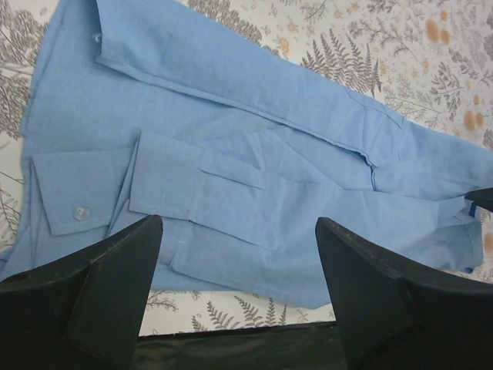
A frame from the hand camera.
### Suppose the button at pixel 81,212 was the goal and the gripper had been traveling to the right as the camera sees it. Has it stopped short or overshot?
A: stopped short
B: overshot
B

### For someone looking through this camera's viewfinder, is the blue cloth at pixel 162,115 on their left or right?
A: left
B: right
A

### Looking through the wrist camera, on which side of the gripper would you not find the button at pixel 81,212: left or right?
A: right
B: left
A

